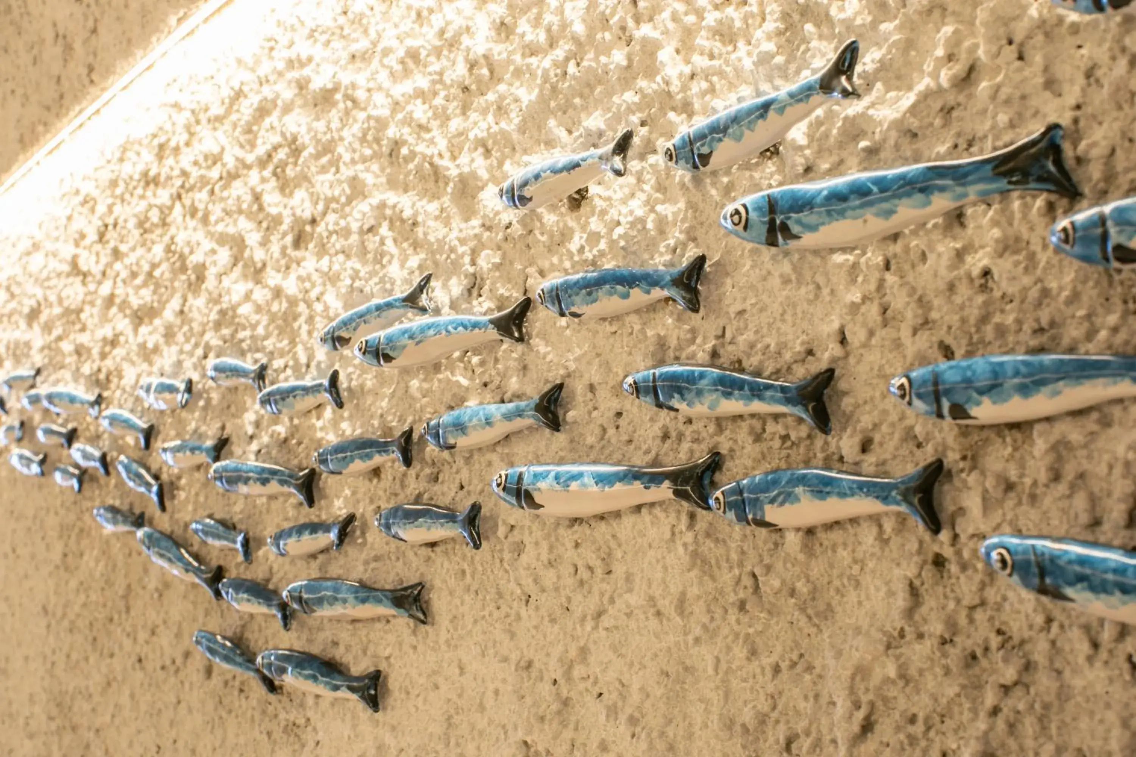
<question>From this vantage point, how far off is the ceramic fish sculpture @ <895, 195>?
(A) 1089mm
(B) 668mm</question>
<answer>B</answer>
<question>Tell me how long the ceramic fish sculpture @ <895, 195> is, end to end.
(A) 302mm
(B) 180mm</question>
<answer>B</answer>
